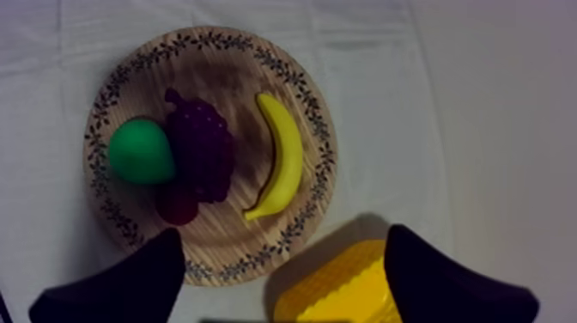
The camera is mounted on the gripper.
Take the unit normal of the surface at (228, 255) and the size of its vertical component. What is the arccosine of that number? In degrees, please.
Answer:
8°
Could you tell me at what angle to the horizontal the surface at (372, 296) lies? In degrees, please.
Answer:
1°
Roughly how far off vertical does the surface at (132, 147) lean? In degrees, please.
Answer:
88°
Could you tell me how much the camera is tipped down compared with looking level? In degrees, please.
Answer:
67°
